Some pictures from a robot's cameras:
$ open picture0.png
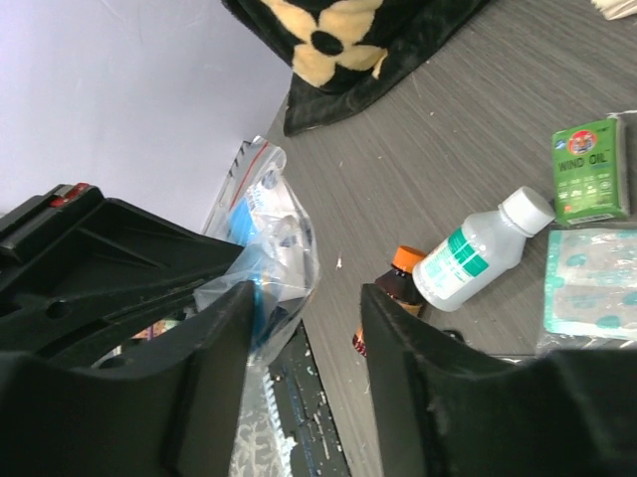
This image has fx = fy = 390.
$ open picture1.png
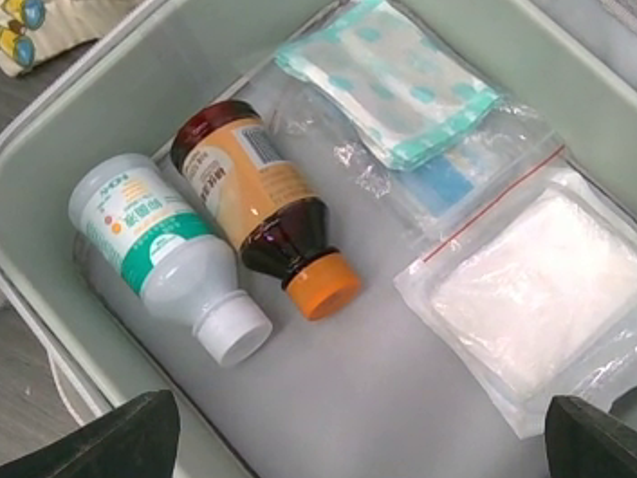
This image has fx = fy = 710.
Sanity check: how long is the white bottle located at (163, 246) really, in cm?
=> about 10.4 cm
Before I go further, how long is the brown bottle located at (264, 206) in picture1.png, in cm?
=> about 10.4 cm
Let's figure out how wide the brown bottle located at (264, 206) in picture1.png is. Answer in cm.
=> about 4.0 cm
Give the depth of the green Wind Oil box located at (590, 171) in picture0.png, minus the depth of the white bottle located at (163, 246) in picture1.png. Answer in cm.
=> -6.5 cm
